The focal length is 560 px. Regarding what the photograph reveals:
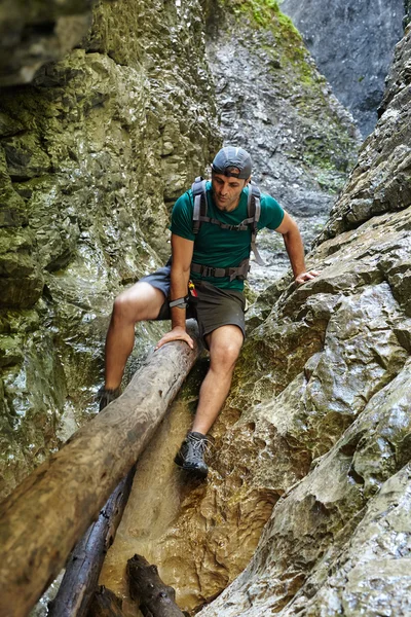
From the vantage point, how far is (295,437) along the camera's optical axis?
4.09 m

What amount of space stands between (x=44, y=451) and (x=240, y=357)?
189 cm

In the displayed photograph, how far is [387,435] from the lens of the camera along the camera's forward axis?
2850 mm

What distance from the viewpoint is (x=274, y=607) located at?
256 centimetres

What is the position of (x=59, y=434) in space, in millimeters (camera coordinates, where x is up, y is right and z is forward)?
(-1052, -1223, 4707)

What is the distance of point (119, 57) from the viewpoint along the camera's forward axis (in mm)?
7992

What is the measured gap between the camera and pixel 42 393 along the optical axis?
463 cm

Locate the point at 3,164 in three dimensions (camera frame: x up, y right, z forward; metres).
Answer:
(1.29, -1.80, 5.04)

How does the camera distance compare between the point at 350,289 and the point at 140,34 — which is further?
the point at 140,34

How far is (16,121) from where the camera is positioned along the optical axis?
5641mm

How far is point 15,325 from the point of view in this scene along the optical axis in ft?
15.4

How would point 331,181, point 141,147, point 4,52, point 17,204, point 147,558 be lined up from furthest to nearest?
point 331,181, point 141,147, point 17,204, point 147,558, point 4,52

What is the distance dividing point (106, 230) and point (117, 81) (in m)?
2.34

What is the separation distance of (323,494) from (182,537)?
1.60 m

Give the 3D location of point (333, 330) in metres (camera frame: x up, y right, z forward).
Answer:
(-0.18, 1.02, 4.50)

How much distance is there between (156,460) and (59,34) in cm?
375

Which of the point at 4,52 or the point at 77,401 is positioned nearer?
the point at 4,52

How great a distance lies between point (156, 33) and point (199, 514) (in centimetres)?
818

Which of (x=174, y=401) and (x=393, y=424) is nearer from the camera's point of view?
(x=393, y=424)

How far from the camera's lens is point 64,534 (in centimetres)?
229

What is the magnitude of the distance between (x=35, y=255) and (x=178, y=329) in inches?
59.2

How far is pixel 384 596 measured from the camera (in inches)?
76.0

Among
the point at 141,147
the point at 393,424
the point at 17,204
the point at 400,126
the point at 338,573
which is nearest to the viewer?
the point at 338,573
